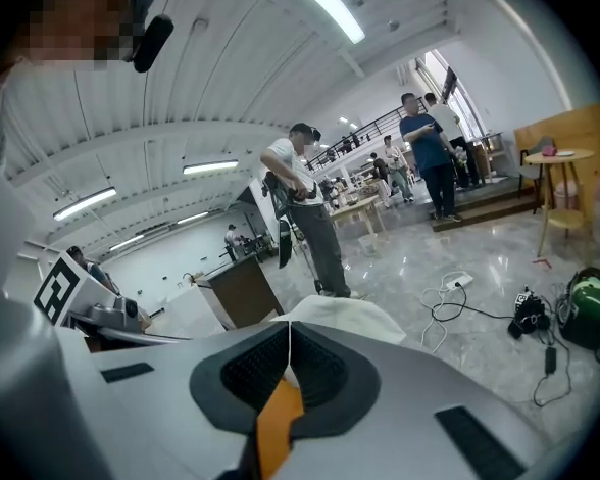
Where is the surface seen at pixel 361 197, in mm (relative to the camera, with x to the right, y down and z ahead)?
(1363, -936, 3237)

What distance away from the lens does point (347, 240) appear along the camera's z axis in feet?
10.696

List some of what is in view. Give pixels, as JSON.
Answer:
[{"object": "orange cushion", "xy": [278, 425]}]

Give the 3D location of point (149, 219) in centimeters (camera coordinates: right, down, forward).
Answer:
(-451.7, -67.8, 344.7)

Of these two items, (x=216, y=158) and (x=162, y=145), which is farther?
(x=216, y=158)

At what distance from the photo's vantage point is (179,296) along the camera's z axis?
2.255 m

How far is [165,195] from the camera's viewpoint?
9.913 ft

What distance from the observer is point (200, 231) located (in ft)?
14.524

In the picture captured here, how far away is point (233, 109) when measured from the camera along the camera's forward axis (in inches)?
74.80

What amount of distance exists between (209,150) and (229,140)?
448 mm

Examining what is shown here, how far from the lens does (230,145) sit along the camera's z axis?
2789 millimetres

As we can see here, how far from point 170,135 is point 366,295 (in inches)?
121.91

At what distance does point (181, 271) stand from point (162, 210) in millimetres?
1958

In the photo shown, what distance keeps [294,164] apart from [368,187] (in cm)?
267.7

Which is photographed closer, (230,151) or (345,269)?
(345,269)

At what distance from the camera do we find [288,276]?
110.34 inches

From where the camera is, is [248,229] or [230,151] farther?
[248,229]

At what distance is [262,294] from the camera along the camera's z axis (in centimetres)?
135.3
